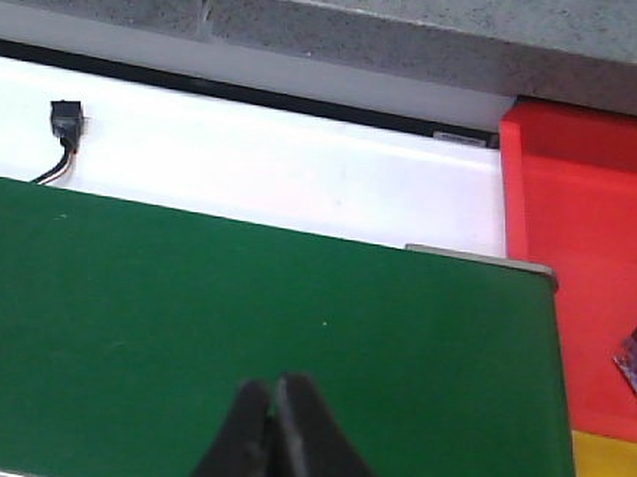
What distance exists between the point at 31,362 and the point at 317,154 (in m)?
0.27

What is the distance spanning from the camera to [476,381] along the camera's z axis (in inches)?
12.98

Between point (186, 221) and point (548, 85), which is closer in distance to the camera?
point (186, 221)

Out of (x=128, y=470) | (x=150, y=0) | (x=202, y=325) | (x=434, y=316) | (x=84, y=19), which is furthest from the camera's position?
(x=84, y=19)

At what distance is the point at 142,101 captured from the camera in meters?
0.52

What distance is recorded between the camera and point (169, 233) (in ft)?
1.17

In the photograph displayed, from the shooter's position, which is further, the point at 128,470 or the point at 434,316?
the point at 434,316

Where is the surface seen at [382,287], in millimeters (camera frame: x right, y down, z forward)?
(31, 24, 355)

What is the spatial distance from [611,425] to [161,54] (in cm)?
37.7

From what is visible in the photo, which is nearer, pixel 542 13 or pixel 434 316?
pixel 434 316

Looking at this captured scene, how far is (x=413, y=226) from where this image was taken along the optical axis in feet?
1.57

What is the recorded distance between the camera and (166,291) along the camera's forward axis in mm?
336

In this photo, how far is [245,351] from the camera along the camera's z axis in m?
0.32

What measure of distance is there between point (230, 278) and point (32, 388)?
3.99 inches

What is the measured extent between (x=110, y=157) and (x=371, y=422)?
0.27 metres

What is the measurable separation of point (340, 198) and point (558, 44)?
0.17 m

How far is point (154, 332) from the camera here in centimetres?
32.1

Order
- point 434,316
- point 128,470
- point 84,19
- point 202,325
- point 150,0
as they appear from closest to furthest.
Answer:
point 128,470 → point 202,325 → point 434,316 → point 150,0 → point 84,19

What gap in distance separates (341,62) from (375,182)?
8.5cm

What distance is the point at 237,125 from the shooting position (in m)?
0.52

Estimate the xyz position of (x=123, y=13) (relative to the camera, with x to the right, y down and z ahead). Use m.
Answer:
(-0.132, -0.153, 0.484)

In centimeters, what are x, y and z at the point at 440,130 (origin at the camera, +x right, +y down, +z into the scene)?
(9.0, -8.0, 54.5)

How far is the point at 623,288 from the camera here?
0.47 meters
